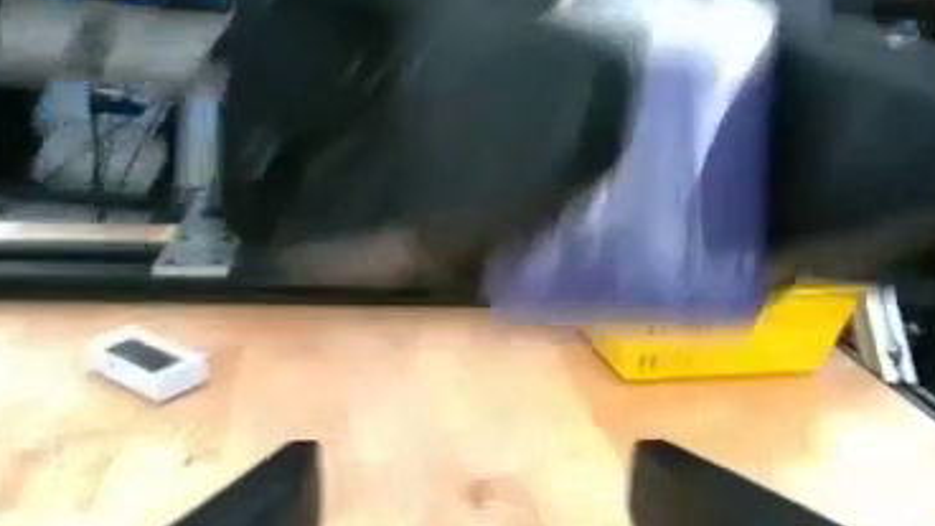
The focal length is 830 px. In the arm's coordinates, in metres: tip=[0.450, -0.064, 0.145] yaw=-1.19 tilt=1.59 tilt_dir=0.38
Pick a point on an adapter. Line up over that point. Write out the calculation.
Adapter: pixel (669, 161)
Spot straight below the gripper: below the image
Offset right in the image ≈ 0.019 m
Offset up in the image ≈ -0.010 m (measured in the arm's xy plane; from this camera angle, the point appears above the landing spot)
Image right, in the arm's axes = (cos(yaw), sin(yaw)) = (cos(-1.19), sin(-1.19)) = (0.372, -0.928)
Image up, in the arm's axes = (-sin(yaw), cos(yaw)) = (0.928, 0.372)
Move = offset right × image right + offset up × image up = 0.019 × (0.372, -0.928) + (-0.010) × (0.928, 0.372) = (-0.002, -0.021) m
Goal = tip + move = (0.450, -0.064) + (-0.002, -0.021) = (0.448, -0.085) m
Length of the move = √((-0.002)² + (-0.021)²) = 0.021 m
Lined up to begin with (within 0.02 m)? 0.021 ≥ 0.02, so no
